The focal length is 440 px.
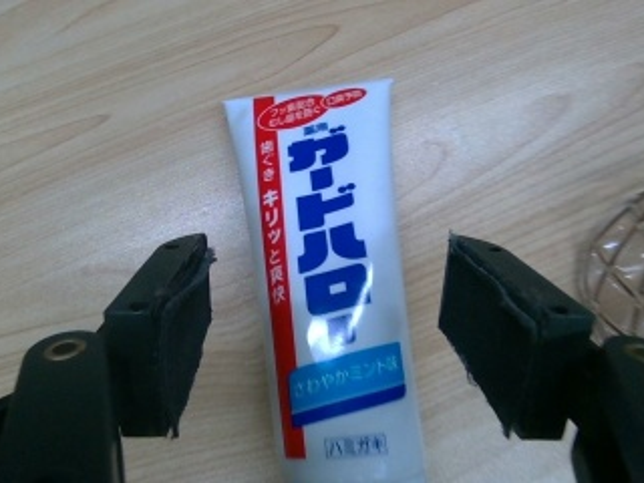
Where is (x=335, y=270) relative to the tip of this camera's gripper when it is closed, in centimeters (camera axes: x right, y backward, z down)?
(0.3, -0.9, 0.1)

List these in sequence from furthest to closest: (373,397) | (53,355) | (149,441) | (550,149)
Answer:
(550,149), (149,441), (373,397), (53,355)

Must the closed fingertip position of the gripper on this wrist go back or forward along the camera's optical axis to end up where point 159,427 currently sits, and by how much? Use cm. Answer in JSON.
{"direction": "back", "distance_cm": 4.2}

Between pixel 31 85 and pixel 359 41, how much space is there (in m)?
0.134

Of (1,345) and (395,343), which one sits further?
(1,345)

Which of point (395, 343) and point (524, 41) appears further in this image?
point (524, 41)

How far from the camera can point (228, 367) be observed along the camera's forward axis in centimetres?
14.6

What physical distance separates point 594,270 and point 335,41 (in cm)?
12.6

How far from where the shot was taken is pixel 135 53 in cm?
17.2

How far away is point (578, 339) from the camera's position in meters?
0.071

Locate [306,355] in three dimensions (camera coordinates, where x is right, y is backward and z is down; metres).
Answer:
(-0.004, -0.114, 0.030)

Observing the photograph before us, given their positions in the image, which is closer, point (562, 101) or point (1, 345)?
point (1, 345)

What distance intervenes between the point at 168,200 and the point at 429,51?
117 mm

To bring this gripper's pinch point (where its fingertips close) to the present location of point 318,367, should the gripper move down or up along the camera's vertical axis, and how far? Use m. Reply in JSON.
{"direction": "down", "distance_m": 0.025}

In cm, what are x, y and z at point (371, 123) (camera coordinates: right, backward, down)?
(1.6, -14.6, -3.9)

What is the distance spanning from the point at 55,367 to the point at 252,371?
0.298 feet

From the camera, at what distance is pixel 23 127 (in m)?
0.164

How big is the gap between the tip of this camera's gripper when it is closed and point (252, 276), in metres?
0.046

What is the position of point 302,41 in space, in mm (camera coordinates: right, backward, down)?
(-8, -175, -80)

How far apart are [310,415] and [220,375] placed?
0.156 feet

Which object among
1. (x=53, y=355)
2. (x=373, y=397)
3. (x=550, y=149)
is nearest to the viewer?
(x=53, y=355)

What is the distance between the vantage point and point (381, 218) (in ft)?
0.430

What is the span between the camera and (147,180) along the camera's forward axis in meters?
0.160

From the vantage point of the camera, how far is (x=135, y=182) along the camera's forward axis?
16.0cm

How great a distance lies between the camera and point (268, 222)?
13.1cm

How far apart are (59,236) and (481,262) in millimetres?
145

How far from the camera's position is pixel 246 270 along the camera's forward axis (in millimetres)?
153
